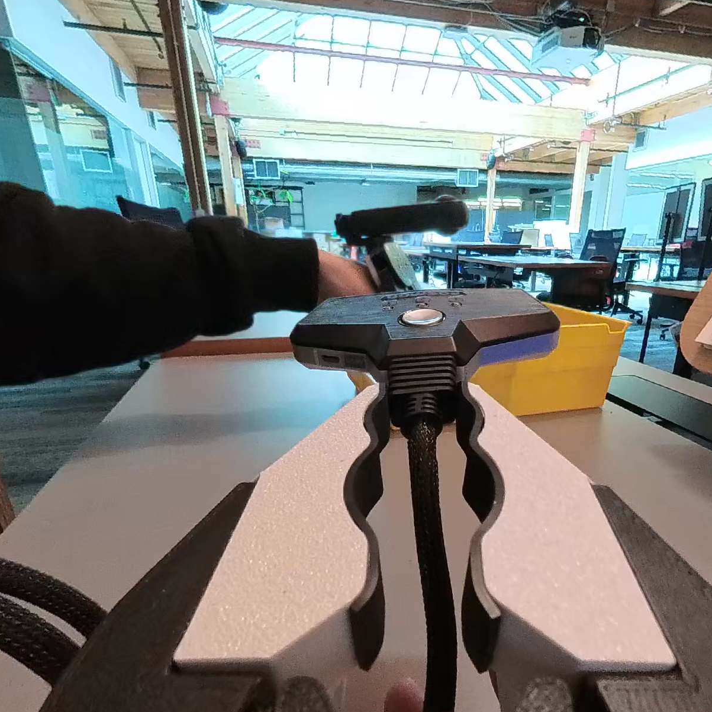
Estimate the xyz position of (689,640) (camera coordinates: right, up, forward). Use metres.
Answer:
(0.046, -0.039, 0.054)

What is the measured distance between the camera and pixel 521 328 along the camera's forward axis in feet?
0.540

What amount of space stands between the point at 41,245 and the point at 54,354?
0.274 ft

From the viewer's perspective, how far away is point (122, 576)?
0.284 metres

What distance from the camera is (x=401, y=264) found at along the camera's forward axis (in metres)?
0.508

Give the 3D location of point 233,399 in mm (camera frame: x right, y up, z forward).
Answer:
(-144, -60, 606)

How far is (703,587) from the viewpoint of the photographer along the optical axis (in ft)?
0.201

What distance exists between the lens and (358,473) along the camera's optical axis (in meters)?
0.097

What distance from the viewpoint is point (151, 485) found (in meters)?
0.396

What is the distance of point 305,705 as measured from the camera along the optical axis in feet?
0.173

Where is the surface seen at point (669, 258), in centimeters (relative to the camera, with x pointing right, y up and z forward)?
(317.2, 95.8, 460.5)

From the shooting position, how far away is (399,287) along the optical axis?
481mm

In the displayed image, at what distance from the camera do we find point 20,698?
207mm
